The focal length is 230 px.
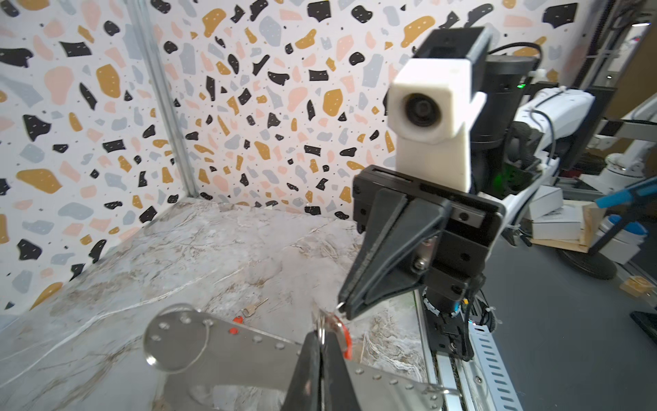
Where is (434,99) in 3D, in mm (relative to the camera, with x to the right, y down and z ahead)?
(50, -50, 104)

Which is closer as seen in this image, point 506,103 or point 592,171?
point 506,103

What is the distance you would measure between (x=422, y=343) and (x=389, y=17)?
0.651m

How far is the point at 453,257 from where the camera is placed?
15.9 cm

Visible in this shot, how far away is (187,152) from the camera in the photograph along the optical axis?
76.6cm

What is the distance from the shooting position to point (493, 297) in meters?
0.498

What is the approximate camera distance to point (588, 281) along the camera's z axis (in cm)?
54.6

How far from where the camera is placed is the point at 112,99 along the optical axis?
553mm

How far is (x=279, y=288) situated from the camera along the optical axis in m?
0.491

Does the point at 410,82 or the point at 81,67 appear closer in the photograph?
the point at 410,82

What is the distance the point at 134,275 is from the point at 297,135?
515 mm

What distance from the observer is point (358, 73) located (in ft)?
1.922

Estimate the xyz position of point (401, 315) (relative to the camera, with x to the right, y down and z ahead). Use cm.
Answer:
(15.2, 18.1, 45.1)

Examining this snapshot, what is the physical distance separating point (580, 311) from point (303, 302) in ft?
1.906

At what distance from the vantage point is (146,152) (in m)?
0.655

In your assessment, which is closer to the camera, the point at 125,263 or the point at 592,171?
the point at 125,263

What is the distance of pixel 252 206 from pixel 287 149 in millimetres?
207
